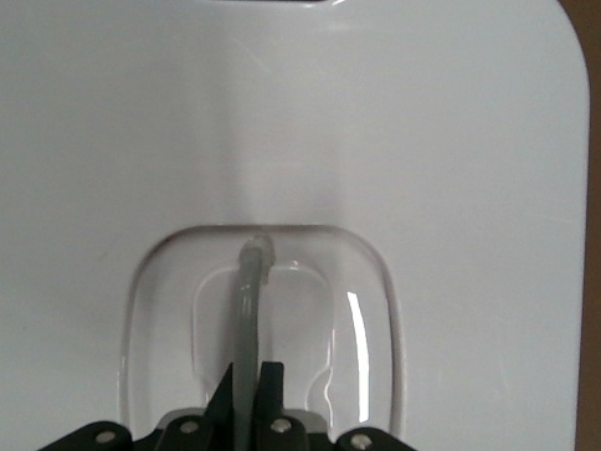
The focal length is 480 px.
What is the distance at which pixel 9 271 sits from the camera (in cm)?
15.5

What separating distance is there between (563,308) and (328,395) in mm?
93

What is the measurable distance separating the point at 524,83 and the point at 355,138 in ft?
0.213

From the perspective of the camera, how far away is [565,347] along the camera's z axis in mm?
182

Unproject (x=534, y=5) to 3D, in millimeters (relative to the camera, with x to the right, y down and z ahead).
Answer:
(82, -77, 171)

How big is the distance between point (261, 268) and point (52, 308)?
0.072m

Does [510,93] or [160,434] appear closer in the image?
[160,434]

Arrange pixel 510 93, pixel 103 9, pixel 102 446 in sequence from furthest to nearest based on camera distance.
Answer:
pixel 510 93 → pixel 103 9 → pixel 102 446

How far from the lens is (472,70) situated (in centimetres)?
17.0

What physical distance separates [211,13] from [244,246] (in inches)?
3.05

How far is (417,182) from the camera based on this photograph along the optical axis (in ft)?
0.559

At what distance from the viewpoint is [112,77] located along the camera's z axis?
0.153 m

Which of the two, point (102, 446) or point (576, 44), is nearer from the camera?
point (102, 446)

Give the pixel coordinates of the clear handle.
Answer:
(250, 307)

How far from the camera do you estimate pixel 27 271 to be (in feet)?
0.511

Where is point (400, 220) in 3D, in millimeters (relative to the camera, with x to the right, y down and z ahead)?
(35, -2, 170)

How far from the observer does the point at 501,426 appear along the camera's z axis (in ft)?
0.595

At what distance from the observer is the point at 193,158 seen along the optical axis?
15.9cm
